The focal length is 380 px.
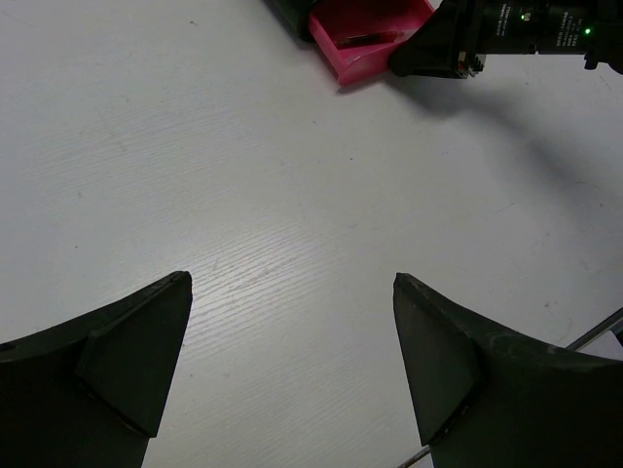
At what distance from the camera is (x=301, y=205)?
1.302 ft

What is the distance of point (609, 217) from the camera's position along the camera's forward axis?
0.463 metres

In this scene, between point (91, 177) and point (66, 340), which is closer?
point (66, 340)

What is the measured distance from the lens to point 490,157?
46.7 centimetres

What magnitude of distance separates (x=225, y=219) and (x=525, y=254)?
1.078 feet

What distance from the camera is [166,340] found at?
12.4cm

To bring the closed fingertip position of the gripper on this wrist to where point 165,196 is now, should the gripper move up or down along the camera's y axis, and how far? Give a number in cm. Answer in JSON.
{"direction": "up", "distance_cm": 5.7}

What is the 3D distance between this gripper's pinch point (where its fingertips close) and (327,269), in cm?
22.8

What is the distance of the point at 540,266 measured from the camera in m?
0.419

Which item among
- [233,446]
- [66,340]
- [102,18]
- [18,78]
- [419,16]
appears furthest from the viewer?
[419,16]

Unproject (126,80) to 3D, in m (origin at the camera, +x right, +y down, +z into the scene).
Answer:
(-0.196, -0.173, 0.417)

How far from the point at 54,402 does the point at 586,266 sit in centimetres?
51.5

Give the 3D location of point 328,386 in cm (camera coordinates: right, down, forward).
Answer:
(2.1, 13.0, 33.4)

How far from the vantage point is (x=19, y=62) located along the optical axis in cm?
40.2

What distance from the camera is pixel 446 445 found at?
0.092 m

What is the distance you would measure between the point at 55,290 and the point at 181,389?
138 millimetres

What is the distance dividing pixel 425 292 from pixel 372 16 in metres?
0.514

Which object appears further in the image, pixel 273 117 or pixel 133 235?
pixel 273 117

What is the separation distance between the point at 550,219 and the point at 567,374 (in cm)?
47.5

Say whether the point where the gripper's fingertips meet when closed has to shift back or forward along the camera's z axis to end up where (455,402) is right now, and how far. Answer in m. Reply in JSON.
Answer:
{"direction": "back", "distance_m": 0.064}

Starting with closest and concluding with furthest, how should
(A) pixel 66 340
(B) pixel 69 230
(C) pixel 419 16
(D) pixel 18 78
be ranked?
(A) pixel 66 340
(B) pixel 69 230
(D) pixel 18 78
(C) pixel 419 16

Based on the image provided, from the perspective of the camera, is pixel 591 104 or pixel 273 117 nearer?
pixel 273 117

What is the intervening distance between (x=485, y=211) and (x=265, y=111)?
10.85 inches

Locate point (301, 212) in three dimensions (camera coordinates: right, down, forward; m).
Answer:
(-0.003, -0.026, 0.394)

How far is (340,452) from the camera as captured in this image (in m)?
0.316

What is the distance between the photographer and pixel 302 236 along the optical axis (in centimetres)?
38.4

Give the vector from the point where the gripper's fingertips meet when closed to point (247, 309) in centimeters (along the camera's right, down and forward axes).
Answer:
(-4.6, 4.8, 19.8)
